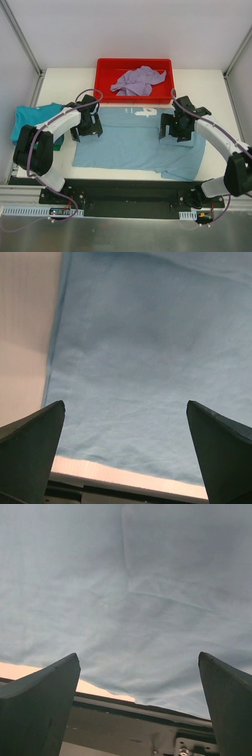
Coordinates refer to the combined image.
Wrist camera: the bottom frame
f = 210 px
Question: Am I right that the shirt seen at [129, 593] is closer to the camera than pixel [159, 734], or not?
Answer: Yes.

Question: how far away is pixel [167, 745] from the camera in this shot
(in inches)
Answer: 13.6 inches.

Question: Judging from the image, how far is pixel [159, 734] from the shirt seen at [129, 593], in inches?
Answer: 9.9 inches.

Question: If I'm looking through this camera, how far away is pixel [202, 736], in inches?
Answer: 12.2 inches.

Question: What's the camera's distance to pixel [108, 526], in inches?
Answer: 7.4 inches.

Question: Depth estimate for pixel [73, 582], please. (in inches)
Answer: 9.0 inches.

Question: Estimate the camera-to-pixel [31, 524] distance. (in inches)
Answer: 8.3 inches.

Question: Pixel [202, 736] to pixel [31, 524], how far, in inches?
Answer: 14.3 inches.

